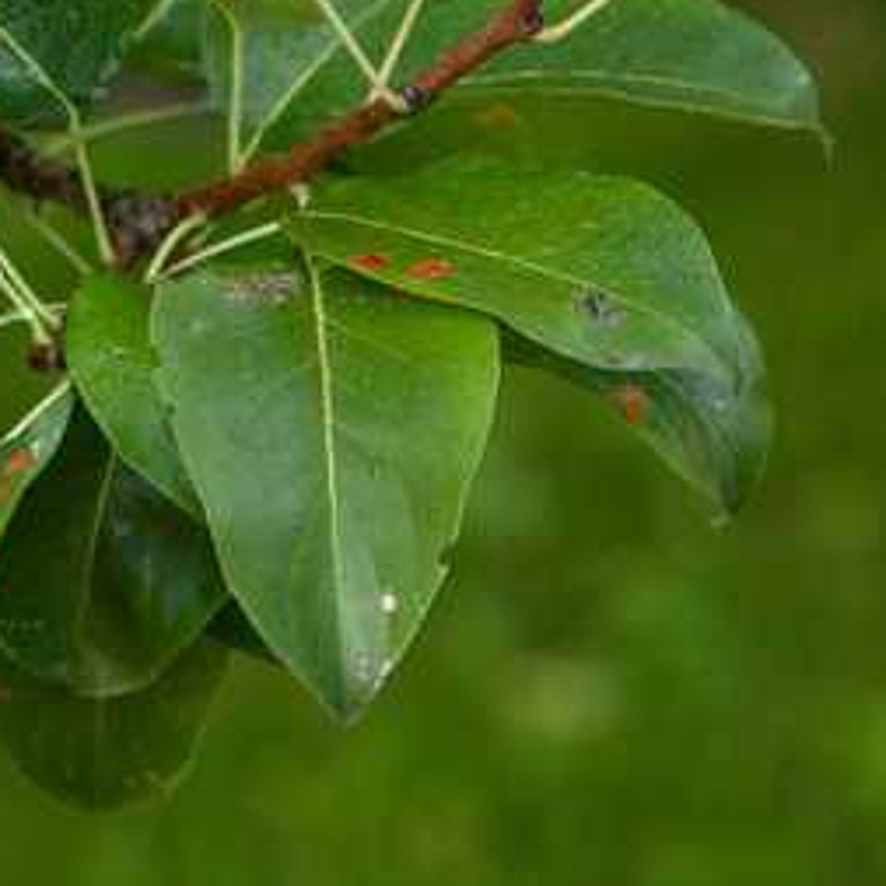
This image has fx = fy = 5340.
From the lens, the spot at pixel column 176, row 327 is about 68 centimeters away.
The straight-line distance between the green leaf located at column 597, row 54 and the spot at pixel column 197, row 428 is 9 centimeters.
From where the picture was taken, the green leaf located at column 597, row 54 is about 72 centimeters away.
The spot at pixel column 197, row 428 appears at a camera distance of 67 centimeters.
The estimated depth of the spot at pixel column 134, row 527 from the camera is 72 centimeters.
